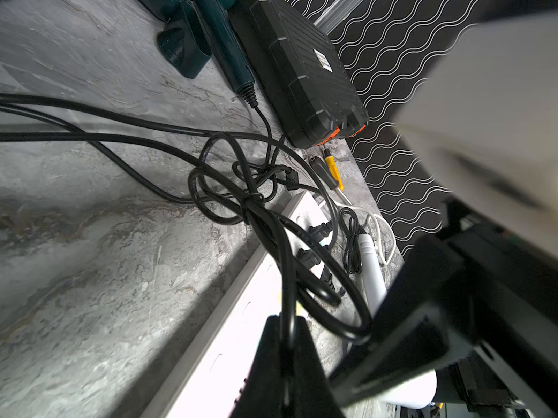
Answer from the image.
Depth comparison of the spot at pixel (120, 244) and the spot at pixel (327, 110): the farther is the spot at pixel (327, 110).
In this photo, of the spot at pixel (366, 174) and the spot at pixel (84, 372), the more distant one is the spot at pixel (366, 174).
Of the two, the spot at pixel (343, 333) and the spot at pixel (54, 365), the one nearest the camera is the spot at pixel (343, 333).
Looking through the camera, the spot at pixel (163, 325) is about 17.5 cm away.
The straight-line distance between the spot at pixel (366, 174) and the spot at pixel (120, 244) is 66.0 cm.
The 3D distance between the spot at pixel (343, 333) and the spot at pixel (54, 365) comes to 15.3 cm.
